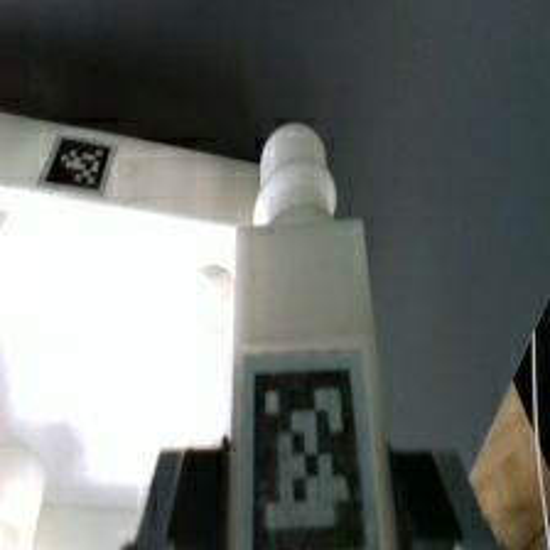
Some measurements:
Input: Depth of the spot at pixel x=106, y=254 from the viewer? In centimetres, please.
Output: 19 centimetres.
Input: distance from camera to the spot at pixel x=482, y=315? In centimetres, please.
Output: 23 centimetres.
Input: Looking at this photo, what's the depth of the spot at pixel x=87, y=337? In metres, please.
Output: 0.21 metres.
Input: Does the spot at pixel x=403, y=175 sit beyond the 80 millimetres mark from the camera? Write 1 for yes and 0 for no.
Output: 1
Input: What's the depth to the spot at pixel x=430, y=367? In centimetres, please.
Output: 25 centimetres.
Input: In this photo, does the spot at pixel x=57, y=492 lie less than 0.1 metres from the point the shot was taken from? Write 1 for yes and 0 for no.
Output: 0
